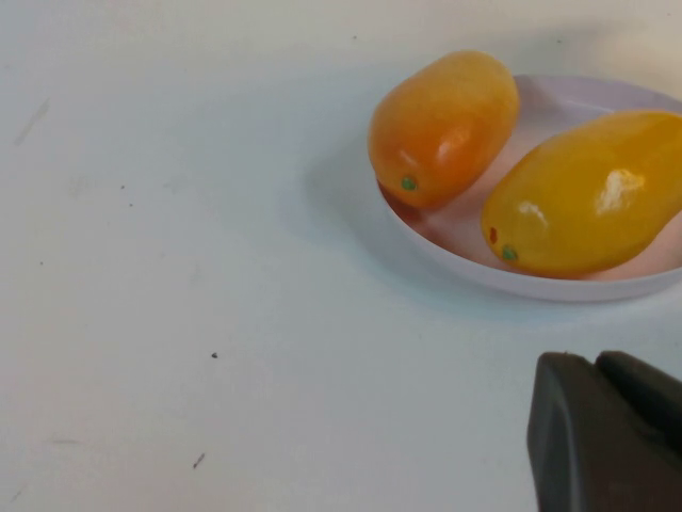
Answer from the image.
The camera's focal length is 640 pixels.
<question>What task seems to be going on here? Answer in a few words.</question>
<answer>Picking or placing fruit</answer>
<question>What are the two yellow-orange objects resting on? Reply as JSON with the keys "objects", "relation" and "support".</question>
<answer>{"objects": "two yellow-orange fruits", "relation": "on", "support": "pale pink plate"}</answer>
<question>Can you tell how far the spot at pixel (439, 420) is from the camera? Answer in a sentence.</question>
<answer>The distance from the camera to the spot at pixel (439, 420) is 246 millimeters.</answer>
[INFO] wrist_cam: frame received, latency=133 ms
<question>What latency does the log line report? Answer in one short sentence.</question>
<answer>The reported latency is 133 ms.</answer>
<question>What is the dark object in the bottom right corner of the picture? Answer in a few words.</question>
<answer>The gripper's fingers</answer>
